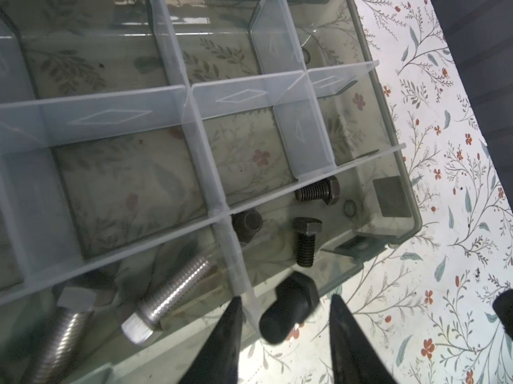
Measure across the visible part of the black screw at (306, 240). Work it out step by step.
Real size ≈ 3.7 cm
Endpoints: (305, 267), (307, 217)
Apparent size = √((307 - 305)² + (267 - 217)²) = 50 px
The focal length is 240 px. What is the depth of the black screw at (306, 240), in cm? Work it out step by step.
Depth = focal length · real size / apparent size = 240 · 3.7 / 50 = 17.8 cm
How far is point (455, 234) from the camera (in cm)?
28.8
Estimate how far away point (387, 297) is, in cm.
22.9
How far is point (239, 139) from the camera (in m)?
0.184
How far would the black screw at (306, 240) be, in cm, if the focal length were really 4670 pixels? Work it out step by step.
Depth = focal length · real size / apparent size = 4670 · 3.7 / 50 = 345.6 cm
